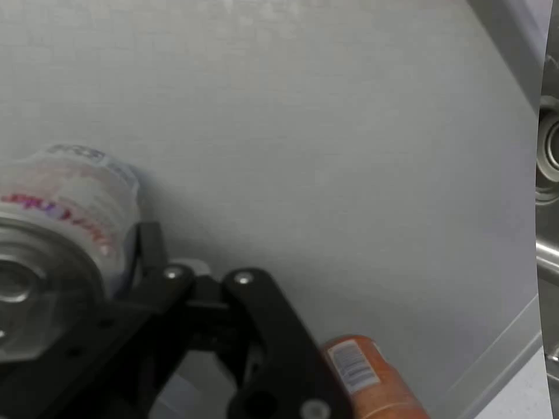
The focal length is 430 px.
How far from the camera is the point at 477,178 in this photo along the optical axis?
217 millimetres

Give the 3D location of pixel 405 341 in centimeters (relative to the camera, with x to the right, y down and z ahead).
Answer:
(7.2, 7.6, 24.1)

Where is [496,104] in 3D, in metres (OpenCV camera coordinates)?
(0.109, -0.053, 0.207)

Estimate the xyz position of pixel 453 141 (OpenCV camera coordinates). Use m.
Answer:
(0.089, -0.035, 0.213)

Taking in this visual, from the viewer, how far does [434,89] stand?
0.679 ft

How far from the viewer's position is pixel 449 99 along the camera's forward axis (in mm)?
208

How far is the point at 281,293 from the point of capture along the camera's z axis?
0.118 metres

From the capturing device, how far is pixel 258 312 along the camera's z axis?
111mm

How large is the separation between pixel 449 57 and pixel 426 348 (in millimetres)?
159

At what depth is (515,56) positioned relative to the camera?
0.201 m

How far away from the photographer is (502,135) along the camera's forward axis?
0.210 metres

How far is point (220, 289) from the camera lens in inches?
4.96

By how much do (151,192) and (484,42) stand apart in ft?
0.590

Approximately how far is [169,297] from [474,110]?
17.2 centimetres

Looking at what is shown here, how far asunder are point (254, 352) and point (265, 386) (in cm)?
2.4

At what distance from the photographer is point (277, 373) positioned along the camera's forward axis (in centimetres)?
9.0
